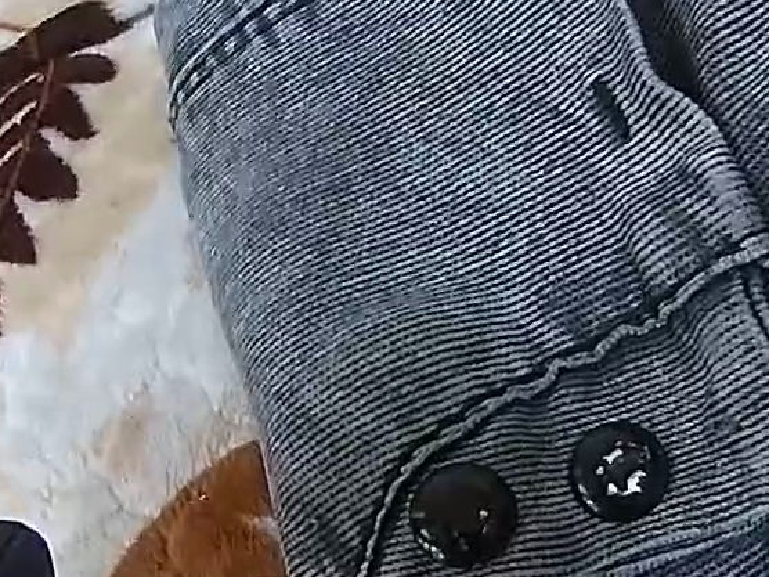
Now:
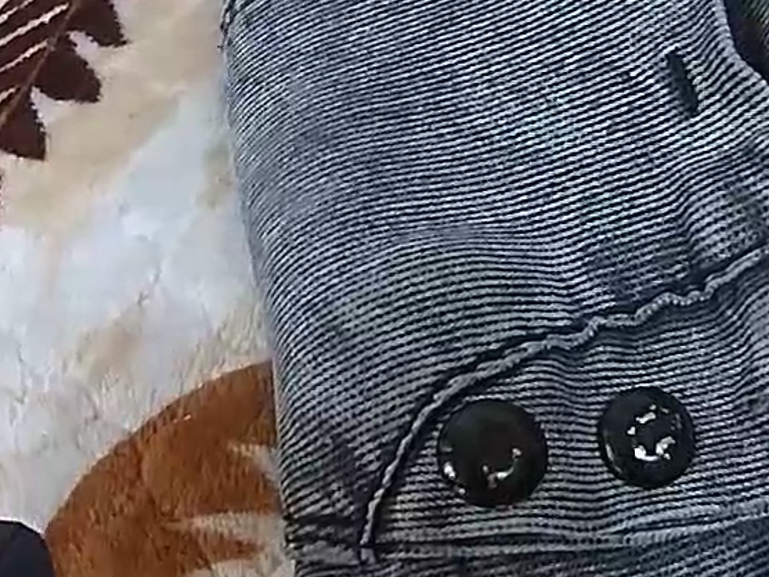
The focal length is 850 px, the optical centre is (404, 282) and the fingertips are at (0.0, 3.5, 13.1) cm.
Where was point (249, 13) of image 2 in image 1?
[191, 106]
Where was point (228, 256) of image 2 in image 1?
[217, 336]
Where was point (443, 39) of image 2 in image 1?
[373, 103]
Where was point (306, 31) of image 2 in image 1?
[244, 116]
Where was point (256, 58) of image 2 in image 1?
[203, 152]
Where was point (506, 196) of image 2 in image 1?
[454, 252]
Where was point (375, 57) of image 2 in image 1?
[311, 133]
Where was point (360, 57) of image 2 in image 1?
[297, 135]
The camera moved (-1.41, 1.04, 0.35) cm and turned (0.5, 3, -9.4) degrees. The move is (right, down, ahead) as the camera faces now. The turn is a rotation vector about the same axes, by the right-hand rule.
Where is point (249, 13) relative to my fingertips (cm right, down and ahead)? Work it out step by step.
In image 1: (191, 106)
Lens distortion: small
Corrected for the turn = (191, 106) rotated by (-0.5, -3, 9.4) degrees = (175, 75)
Parallax in x = 175 - 249 = -74 px
Pixels from centre = 175 - 404 = -229 px
Depth = (focal length · move right - pixels from centre · move ahead) / parallax = (850 · (-1.41) - (-229) · 0.35) / (-74) = (-1198.5 - (-80.15)) / (-74) = -1118.35 / (-74) = 15.1 cm
Right of the camera ≈ -2.9 cm
Down from the camera ≈ -5.0 cm
From the fingertips = (right, down, depth) - fingertips = (-2.9, -5.0, 15.1) - (0.0, 3.5, 13.1) = (-2.9, -8.5, 2.0) cm
Between the fingers? no
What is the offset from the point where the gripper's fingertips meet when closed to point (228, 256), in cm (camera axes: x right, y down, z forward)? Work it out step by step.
In image 1: (217, 336)
Lens distortion: small
Corrected for the turn = (217, 336) rotated by (-0.5, -3, 9.4) degrees = (163, 309)
Parallax in x = 163 - 228 = -65 px
Pixels from centre = 163 - 404 = -241 px
Depth = (focal length · move right - pixels from centre · move ahead) / parallax = (850 · (-1.41) - (-241) · 0.35) / (-65) = (-1198.5 - (-84.35)) / (-65) = -1114.15 / (-65) = 17.1 cm
Right of the camera = (x - centre x) · depth / focal length = (228 - 404) · 17.1 / 850 = -3.5 cm
Down from the camera = (y - centre y) · depth / focal length = (256 - 282) · 17.1 / 850 = -0.5 cm
From the fingertips = (right, down, depth) - fingertips = (-3.5, -0.5, 17.1) - (0.0, 3.5, 13.1) = (-3.5, -4.0, 4.0) cm
Between the fingers? no
